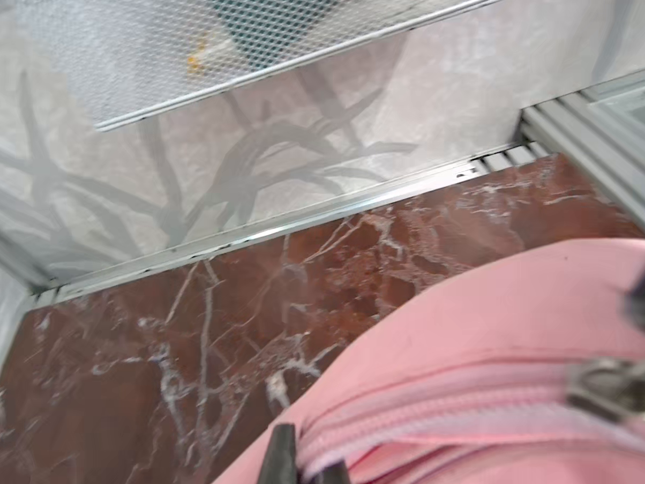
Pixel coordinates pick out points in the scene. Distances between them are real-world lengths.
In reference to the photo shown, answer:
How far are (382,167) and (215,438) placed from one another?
0.380m

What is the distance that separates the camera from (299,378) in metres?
0.335

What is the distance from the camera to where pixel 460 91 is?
1.525 ft

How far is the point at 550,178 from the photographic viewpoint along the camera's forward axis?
0.423m

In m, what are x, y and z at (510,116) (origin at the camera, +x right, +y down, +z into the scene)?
(0.257, -0.163, 0.508)

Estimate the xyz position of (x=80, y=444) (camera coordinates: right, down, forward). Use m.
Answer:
(-0.232, 0.181, 0.334)

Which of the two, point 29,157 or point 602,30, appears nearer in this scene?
point 29,157

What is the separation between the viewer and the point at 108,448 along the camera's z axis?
0.326m

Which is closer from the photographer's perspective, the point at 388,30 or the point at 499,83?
the point at 388,30

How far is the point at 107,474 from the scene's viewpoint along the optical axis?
31.2 cm

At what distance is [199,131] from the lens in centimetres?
42.9

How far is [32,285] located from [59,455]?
27.4cm

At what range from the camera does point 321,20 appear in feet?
0.877

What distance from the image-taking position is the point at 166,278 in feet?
1.452

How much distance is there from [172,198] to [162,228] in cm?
5.6

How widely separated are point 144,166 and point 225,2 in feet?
0.821

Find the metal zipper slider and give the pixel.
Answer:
(622, 391)

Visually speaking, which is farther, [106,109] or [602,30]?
[602,30]
